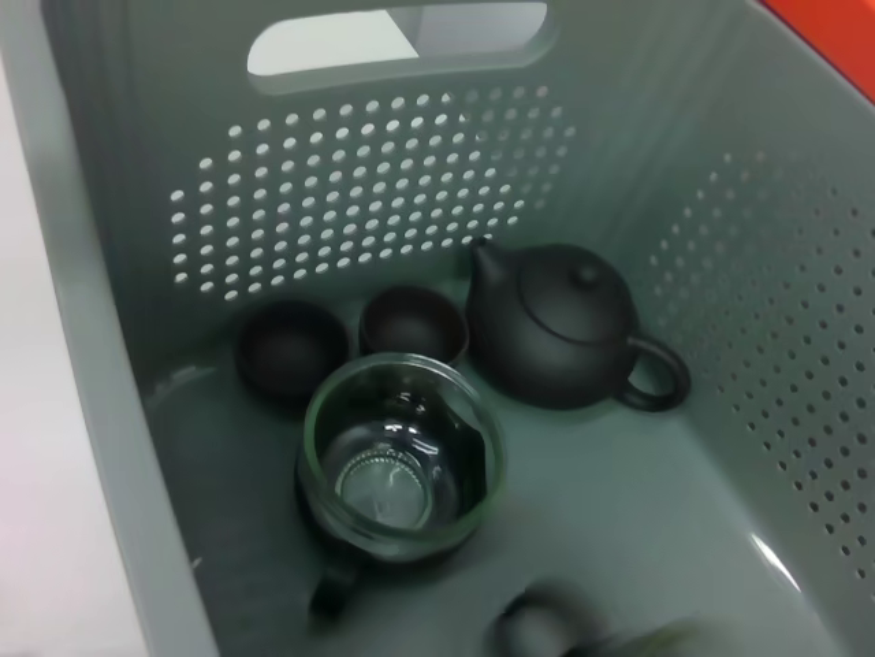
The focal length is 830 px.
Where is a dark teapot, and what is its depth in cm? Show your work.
Pixel: (557, 338)
Opposite edges: (574, 407), (584, 250)
Span in pixels = √((584 - 574)² + (407 - 250)²) = 157 px
Actual span ≈ 7.0 cm
Depth = focal length × actual span / span in pixels = 830 × 7.0 / 157 = 37.0 cm
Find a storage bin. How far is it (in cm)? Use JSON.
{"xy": [676, 137], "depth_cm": 33.9}
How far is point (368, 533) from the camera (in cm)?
27.7
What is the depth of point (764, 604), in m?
0.346
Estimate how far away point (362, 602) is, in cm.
30.7
